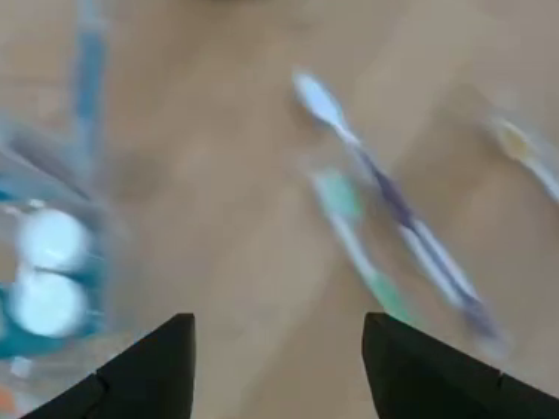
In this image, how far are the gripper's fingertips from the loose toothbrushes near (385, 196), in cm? 18.9 cm
